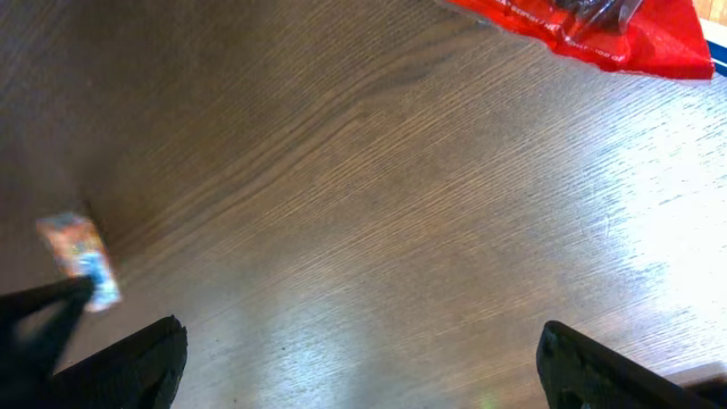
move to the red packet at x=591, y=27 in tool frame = right by 9.1cm, up by 7.4cm, forward by 9.0cm
